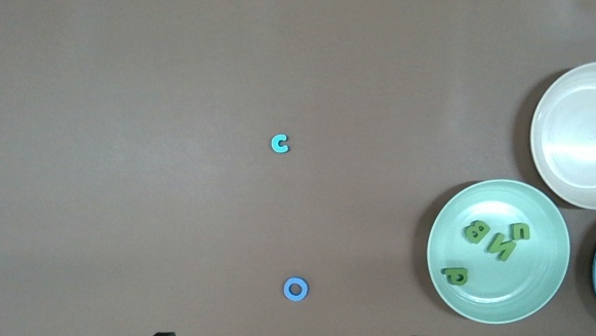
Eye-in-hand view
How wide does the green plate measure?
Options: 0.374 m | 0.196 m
0.196 m
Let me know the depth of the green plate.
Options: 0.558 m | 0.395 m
0.558 m
